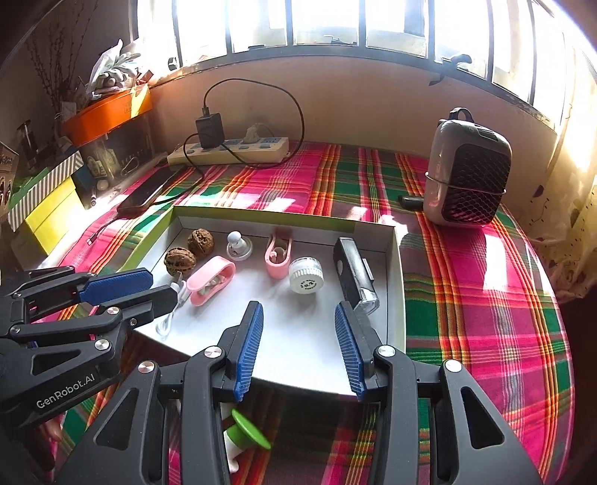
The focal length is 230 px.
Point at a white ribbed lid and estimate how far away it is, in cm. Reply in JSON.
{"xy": [305, 271], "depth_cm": 17.4}
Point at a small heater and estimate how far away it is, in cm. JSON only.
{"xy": [469, 160], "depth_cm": 17.8}
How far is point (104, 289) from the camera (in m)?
0.109
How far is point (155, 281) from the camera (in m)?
0.202
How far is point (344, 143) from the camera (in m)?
0.445
